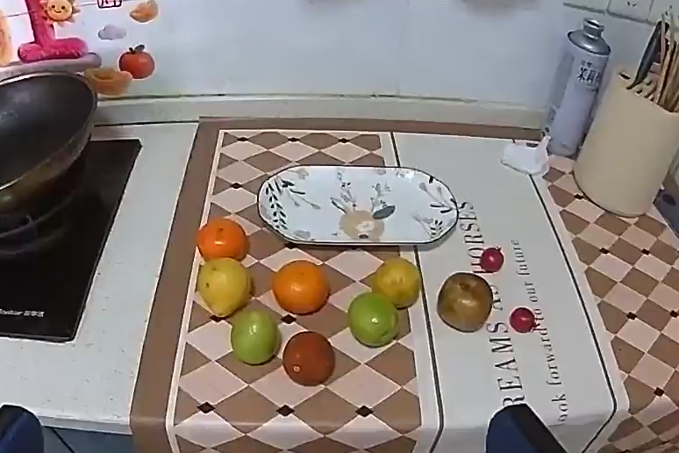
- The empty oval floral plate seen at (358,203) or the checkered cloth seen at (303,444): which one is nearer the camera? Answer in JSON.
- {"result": "checkered cloth"}
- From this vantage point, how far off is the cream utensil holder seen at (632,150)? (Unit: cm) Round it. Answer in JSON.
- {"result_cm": 66}
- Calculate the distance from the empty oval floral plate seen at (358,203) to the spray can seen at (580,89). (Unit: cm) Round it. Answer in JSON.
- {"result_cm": 43}
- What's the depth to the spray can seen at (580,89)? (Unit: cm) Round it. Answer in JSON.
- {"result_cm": 74}
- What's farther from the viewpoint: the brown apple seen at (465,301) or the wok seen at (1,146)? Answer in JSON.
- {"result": "wok"}
